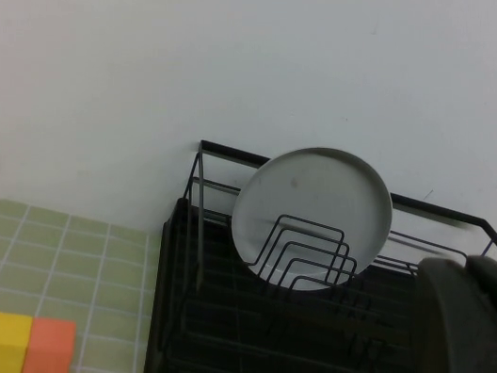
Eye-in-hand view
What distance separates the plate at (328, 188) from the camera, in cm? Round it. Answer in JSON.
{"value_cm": 68}
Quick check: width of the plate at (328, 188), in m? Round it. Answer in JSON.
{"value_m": 0.19}
